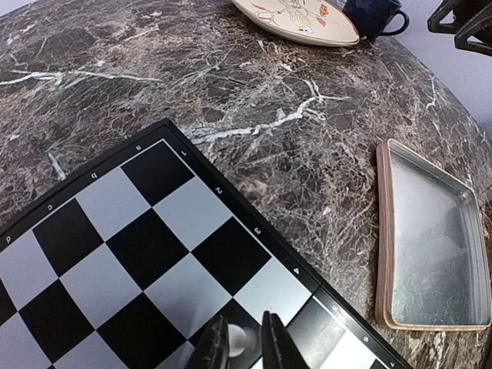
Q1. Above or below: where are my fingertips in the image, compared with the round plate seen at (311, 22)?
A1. The fingertips appear below the round plate seen at (311, 22) in the image.

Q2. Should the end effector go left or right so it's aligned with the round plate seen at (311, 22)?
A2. In the photo, the round plate seen at (311, 22) is found to the right of the gripper.

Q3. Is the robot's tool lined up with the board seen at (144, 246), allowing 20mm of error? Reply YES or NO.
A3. NO

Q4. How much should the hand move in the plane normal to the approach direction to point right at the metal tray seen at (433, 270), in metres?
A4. In the end effector's frame, pointing the fingers straight at the metal tray seen at (433, 270) calls for a shift of 0.169m right and 0.056m down.

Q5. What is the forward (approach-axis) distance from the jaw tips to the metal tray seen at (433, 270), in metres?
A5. The remaining forward travel before the fingers are even with the metal tray seen at (433, 270) is 0.074m.

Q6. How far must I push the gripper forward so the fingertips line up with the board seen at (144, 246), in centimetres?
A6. Along the tool axis, the board seen at (144, 246) sits beyond the tool tip by 3.9cm.

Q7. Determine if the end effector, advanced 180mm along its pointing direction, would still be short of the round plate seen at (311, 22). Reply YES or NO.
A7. YES

